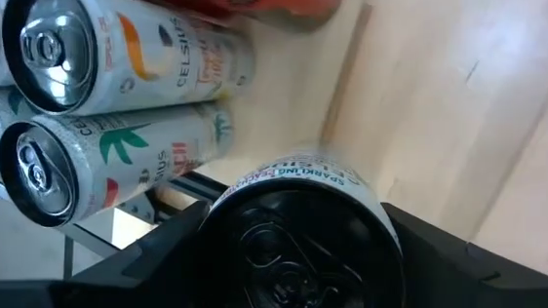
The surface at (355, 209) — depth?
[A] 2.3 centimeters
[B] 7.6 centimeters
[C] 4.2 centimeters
[B]

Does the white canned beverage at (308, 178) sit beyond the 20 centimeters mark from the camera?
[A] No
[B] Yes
[A]

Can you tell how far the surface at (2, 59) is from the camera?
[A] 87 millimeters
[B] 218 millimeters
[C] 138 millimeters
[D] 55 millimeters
[C]

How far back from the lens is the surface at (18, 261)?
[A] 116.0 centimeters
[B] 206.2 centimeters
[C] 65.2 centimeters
[B]

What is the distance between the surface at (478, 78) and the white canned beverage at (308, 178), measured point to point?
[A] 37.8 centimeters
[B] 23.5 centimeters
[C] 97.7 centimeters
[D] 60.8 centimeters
[B]

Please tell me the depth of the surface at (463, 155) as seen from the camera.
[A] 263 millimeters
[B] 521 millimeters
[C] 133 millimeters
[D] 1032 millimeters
[A]

